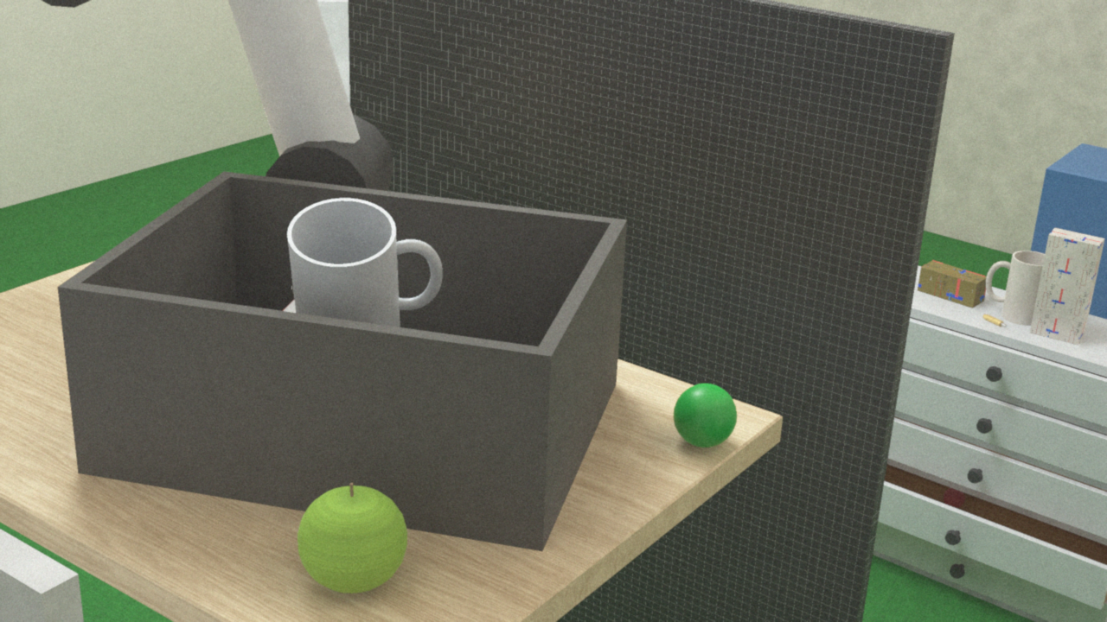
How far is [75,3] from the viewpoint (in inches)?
57.65

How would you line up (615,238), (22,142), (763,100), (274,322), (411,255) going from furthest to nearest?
(22,142)
(763,100)
(411,255)
(615,238)
(274,322)

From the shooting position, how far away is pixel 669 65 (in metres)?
1.588

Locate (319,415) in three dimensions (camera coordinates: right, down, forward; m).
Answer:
(-0.183, 0.082, 1.115)

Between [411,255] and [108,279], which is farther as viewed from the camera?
[411,255]

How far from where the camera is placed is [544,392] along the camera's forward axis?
106.1cm

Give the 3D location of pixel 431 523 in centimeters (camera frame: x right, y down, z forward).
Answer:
(-9.7, 16.8, 113.1)

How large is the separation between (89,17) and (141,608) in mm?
2418

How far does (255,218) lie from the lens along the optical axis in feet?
4.562

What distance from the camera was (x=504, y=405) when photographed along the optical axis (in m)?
1.073

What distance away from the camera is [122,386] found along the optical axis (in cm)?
114.9

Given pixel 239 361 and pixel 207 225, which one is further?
pixel 207 225

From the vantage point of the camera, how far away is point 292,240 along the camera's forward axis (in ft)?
3.735

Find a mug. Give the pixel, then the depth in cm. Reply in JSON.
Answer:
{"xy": [357, 282], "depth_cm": 111.6}

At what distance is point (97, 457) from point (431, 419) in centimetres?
30.1

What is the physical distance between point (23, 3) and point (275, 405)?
3.470 metres

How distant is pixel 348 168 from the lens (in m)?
1.409
